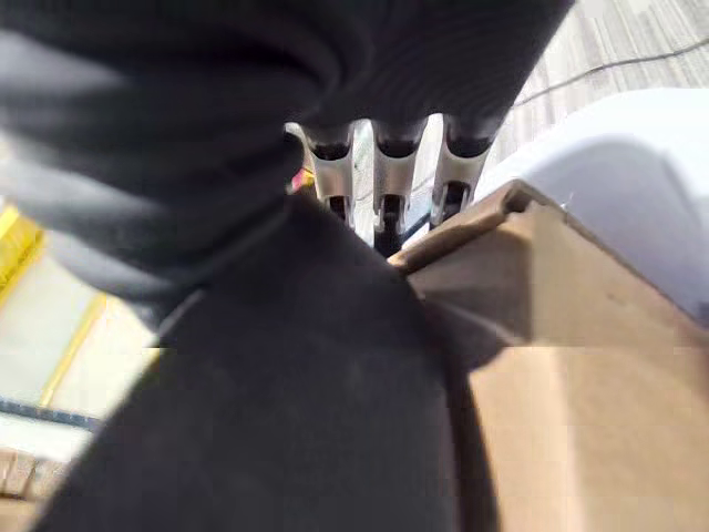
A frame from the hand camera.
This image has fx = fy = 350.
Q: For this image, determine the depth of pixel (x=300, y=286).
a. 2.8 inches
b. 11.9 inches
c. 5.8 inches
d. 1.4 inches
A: a. 2.8 inches
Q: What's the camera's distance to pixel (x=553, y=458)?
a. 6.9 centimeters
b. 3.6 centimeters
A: a. 6.9 centimeters
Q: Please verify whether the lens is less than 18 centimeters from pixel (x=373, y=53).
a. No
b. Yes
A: b. Yes
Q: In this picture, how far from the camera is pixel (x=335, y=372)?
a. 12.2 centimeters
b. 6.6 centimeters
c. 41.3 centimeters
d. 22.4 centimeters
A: b. 6.6 centimeters
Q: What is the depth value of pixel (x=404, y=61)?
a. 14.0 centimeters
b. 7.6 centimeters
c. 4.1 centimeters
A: b. 7.6 centimeters
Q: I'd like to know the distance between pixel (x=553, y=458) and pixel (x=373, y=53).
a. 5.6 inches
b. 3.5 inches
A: b. 3.5 inches
